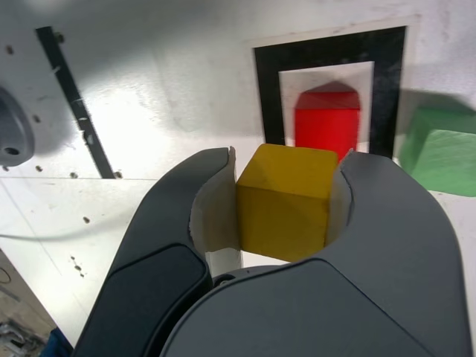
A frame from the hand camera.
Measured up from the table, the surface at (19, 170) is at 0.00 metres.
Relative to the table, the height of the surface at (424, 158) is 0.04 metres.
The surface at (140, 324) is 0.19 metres above the table.
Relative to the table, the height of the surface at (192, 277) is 0.18 metres.
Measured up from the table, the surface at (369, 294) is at 0.18 metres.
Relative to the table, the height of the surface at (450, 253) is 0.16 metres.
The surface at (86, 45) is 0.00 metres above the table.
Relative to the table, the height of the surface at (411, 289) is 0.17 metres.
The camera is 0.22 metres above the table.
